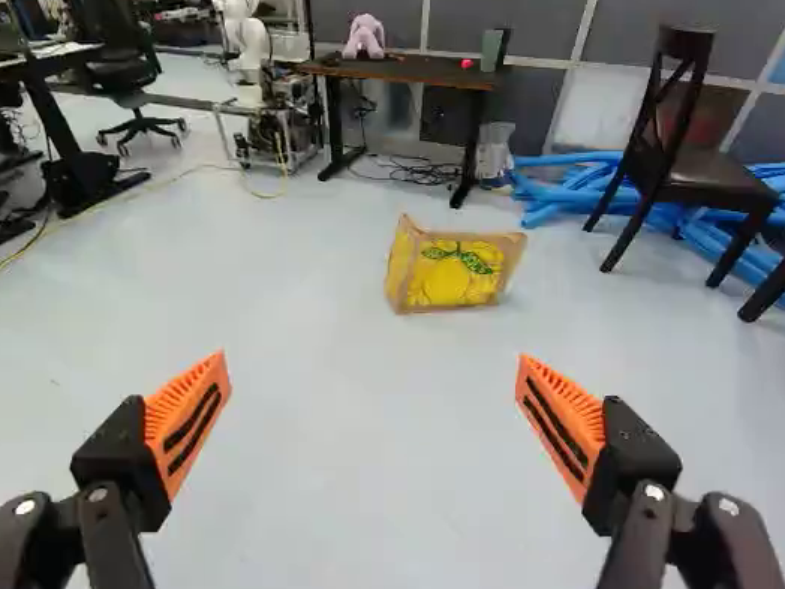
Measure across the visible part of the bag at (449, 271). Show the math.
Real size ≈ 46.4 cm
Opposite edges: (387, 262), (509, 280)
Size in the image = sqrt((509 - 387)^2 + (280 - 262)^2) = 123 px
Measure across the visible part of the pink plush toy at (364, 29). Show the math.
Real size ≈ 22.0 cm
Opposite edges: (364, 14), (364, 56)
Size in the image = 56 - 14 = 42 px
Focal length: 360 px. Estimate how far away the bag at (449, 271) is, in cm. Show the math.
Depth = focal length * real size / size in the image = 360 * 46.4 / 123 = 135.8 cm
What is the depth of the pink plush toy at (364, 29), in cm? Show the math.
Depth = focal length * real size / size in the image = 360 * 22.0 / 42 = 188.6 cm
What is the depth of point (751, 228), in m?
1.30
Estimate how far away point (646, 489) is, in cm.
10.6
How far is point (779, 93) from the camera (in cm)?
161.0
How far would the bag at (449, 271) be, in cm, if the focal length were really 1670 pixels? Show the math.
Depth = focal length * real size / size in the image = 1670 * 46.4 / 123 = 630.0 cm
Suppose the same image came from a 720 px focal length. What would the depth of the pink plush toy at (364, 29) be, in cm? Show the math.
Depth = focal length * real size / size in the image = 720 * 22.0 / 42 = 377.1 cm
